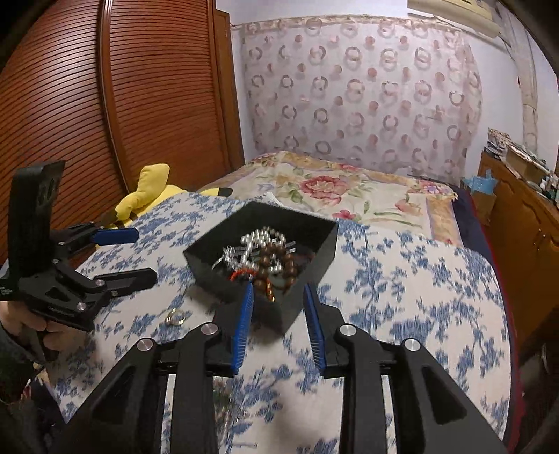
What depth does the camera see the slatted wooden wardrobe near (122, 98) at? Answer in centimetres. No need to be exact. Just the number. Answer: 57
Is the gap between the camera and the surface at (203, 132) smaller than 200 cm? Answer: Yes.
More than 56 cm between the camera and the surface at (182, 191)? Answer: Yes.
